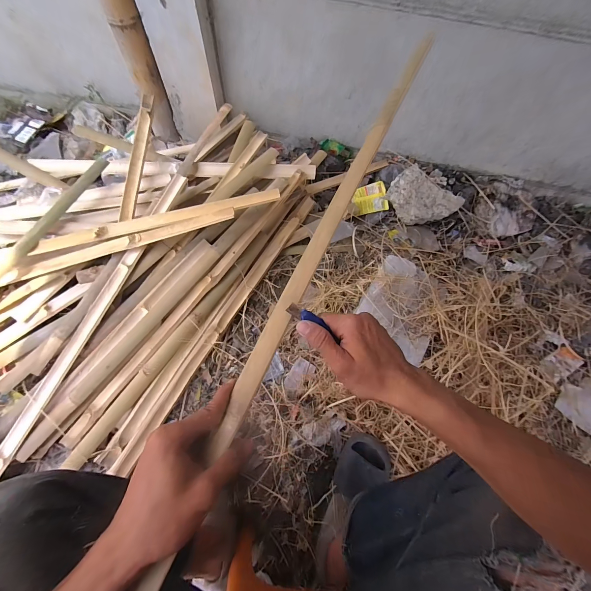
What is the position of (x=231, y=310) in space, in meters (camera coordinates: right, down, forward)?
(-0.177, 0.040, 0.782)

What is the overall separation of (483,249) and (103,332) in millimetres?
1147

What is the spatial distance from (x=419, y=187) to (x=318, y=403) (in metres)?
0.74

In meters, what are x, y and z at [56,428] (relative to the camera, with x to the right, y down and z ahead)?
(-0.538, 0.301, 0.638)

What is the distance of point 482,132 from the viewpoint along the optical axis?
2.882ft

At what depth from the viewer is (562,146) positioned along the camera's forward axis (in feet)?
2.82

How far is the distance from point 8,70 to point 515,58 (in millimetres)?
1602

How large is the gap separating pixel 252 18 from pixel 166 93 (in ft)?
1.16

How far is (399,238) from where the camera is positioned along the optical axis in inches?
37.50

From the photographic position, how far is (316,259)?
355mm

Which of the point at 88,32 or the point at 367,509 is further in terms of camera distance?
the point at 88,32

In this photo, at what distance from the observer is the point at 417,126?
35.94 inches

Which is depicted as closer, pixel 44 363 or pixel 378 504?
pixel 378 504

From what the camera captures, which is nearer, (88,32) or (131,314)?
(131,314)

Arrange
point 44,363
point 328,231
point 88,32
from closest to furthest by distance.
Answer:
point 328,231, point 44,363, point 88,32

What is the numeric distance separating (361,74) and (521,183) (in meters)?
0.67

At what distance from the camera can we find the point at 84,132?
36.82 inches

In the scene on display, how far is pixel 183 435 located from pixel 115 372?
556 millimetres

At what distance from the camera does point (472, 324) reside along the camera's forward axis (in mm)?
711

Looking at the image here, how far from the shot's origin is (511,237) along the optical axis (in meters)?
0.96

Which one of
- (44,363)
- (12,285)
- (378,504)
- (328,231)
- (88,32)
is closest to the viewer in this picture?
(328,231)

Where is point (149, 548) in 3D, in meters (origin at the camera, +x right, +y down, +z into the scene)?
(-0.110, 0.190, 0.213)

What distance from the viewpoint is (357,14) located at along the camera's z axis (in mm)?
710
